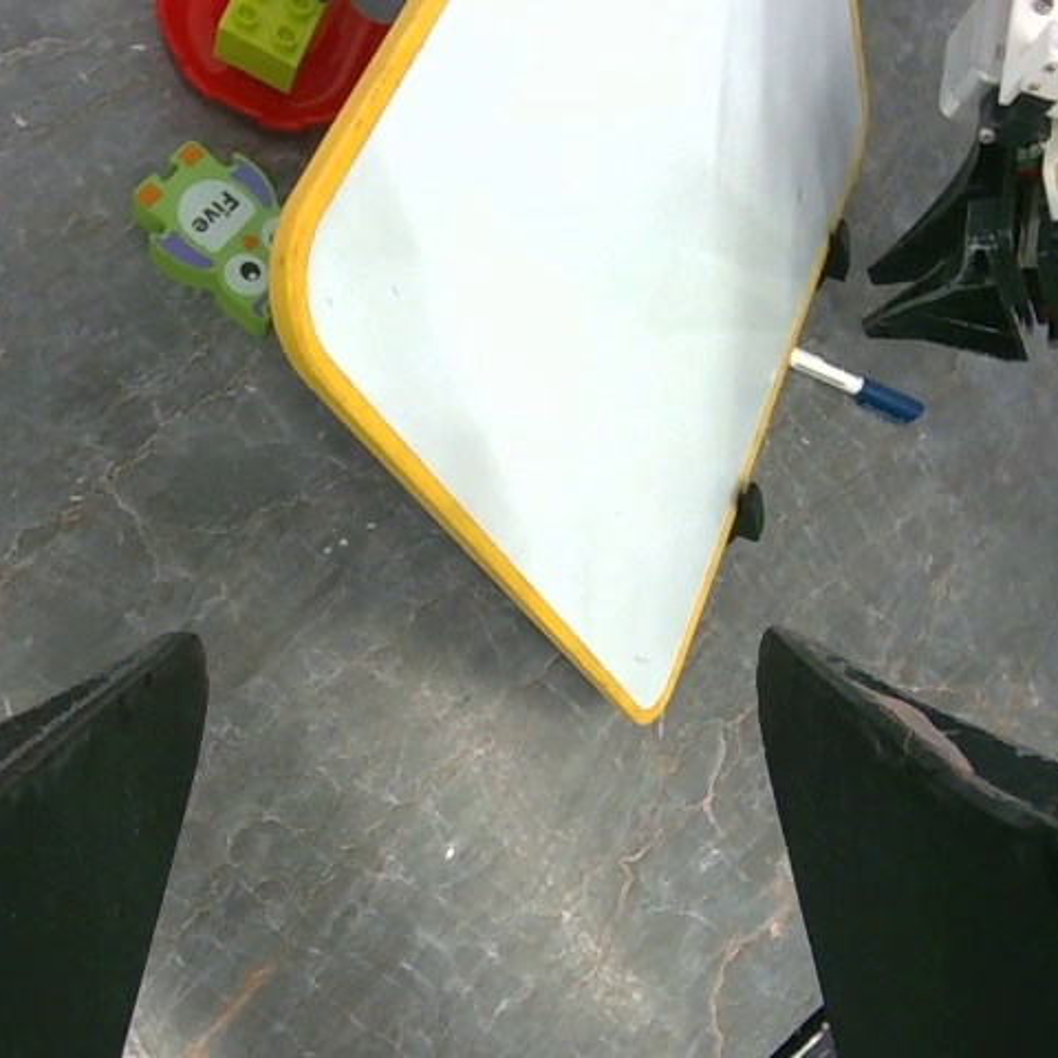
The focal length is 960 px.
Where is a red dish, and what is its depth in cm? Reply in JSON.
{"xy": [190, 45], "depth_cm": 37.2}
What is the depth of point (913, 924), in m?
0.094
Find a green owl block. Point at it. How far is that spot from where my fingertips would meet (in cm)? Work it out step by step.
Where the fingertips would meet: pixel (476, 651), depth ≈ 14.9 cm
Green owl block: pixel (210, 208), depth ≈ 37.3 cm
Forward = object depth - fingertip depth = 37.3 - 14.9 = 22.4 cm
Right of the fingertips ≈ -10.7 cm
Down from the fingertips ≈ -14.6 cm
Total distance = sqrt(forward^2 + right^2 + down^2) = sqrt(22.4^2 + (-10.7)^2 + (-14.6)^2) = 28.8 cm
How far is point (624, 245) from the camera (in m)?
0.300
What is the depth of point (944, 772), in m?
0.089
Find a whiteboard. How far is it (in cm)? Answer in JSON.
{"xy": [567, 203], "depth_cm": 26.7}
